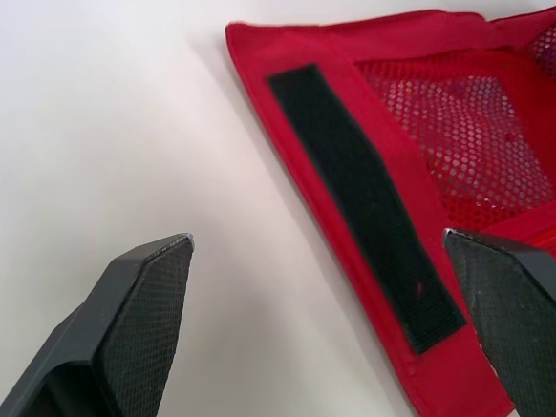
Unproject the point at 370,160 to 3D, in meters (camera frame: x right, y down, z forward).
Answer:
(0.036, -0.019, 0.147)

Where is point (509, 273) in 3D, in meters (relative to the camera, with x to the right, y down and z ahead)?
(0.045, 0.013, 0.071)

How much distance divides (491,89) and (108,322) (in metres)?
0.208

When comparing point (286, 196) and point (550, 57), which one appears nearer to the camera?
point (286, 196)

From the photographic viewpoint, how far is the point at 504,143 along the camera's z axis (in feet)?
0.573

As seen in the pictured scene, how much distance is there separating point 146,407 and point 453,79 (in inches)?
7.68

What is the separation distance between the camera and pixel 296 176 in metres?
0.142

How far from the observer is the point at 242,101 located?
0.154m

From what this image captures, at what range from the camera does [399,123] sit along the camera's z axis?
161 millimetres

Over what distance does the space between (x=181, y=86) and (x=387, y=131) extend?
0.085 meters

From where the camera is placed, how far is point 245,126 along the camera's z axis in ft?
0.488

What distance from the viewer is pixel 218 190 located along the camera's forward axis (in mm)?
132

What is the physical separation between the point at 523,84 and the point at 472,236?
0.164 m

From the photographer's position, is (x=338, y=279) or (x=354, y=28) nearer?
(x=338, y=279)

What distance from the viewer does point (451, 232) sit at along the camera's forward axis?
0.099 m

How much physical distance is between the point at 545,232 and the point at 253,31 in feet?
0.489

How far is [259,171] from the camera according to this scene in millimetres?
141

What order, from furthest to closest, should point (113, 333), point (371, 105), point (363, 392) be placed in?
point (371, 105), point (363, 392), point (113, 333)

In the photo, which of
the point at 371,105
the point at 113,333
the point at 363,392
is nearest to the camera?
the point at 113,333

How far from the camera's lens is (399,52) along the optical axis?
18.8cm

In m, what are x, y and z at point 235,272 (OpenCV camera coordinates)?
(-0.013, 0.021, 0.120)

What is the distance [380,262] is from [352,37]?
0.116 metres

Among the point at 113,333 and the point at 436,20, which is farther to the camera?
the point at 436,20
